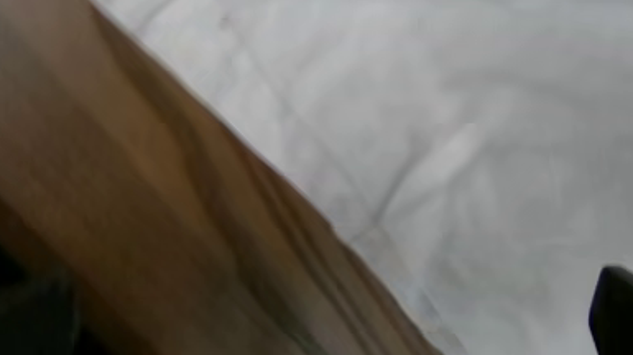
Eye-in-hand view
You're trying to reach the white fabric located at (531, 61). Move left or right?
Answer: Right
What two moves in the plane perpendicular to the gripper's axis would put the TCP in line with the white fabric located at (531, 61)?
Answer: Right 9.5 centimetres, down 2.4 centimetres
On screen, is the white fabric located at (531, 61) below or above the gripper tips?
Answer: Above
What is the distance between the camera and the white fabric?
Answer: 26.2 centimetres
